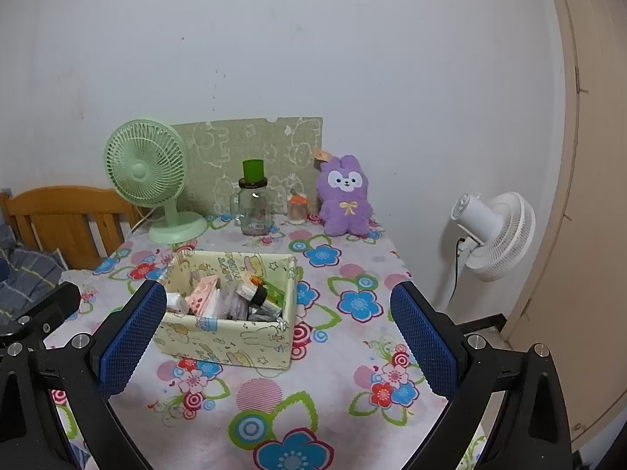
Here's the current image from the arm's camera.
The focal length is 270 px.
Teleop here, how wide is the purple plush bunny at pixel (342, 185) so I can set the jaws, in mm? About 119 millimetres.
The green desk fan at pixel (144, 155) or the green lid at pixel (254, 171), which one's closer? The green desk fan is closer to the camera.
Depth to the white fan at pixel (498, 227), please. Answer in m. Approximately 0.592 metres.
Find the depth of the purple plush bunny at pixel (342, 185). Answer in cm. Roughly 67.6 centimetres from the viewpoint.
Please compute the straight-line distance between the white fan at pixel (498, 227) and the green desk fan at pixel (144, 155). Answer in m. Straight line: 0.950 metres.
